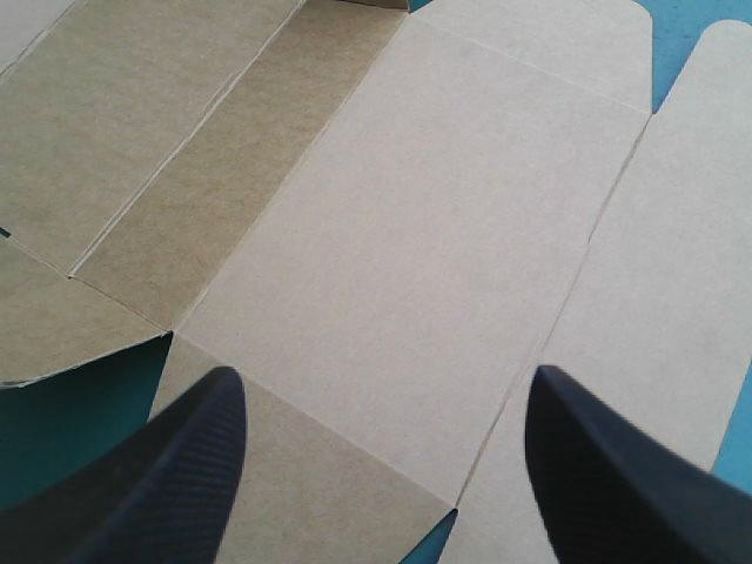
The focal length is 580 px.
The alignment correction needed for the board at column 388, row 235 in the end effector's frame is 0.6cm right and 4.4cm down.
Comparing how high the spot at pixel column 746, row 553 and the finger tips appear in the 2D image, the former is lower.
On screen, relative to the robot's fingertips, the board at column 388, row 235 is higher.
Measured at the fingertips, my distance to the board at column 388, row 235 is 24.6cm.
